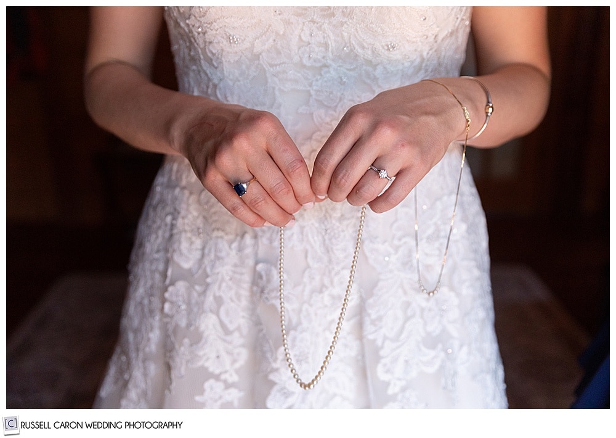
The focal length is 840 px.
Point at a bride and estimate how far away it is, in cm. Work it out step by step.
Location: (314, 203)
Edges: (210, 406), (410, 10)
Apparent size = √((410 − 210)² + (406 − 10)²) = 444 px
True size ≈ 42.0 cm
Distance = focal length × true size ÷ apparent size = 840 × 42.0 ÷ 444 = 79.5 cm
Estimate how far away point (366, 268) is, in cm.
80.3
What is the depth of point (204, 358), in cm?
80.5
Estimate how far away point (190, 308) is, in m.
0.815
